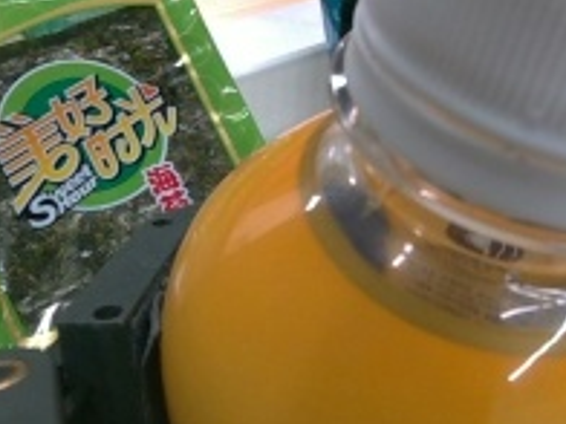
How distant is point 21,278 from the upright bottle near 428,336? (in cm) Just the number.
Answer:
16
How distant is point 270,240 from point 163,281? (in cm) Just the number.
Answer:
2
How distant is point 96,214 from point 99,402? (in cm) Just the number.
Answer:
13
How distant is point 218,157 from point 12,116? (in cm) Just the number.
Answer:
6
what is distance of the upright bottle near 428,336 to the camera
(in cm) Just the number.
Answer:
6
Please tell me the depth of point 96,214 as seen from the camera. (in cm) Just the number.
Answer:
20
